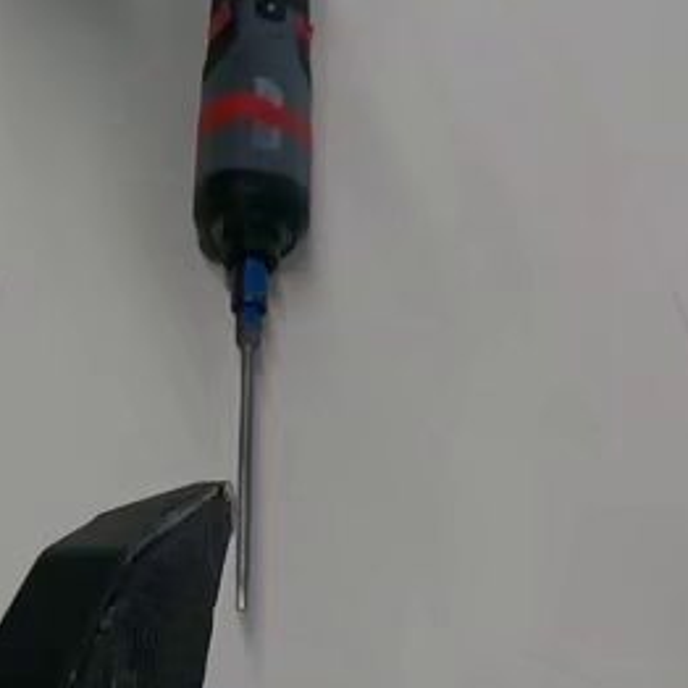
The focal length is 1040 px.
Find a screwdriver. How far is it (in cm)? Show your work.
Position in the image: (258, 48)
Edges: (198, 236), (305, 236)
Size in the image = 305 - 198 = 107 px
Real size ≈ 3.1 cm
Distance from the camera = focal length · real size / size in the image = 1040 · 3.1 / 107 = 30.1 cm
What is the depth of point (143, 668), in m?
0.076
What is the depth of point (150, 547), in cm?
8.0
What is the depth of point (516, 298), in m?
0.345
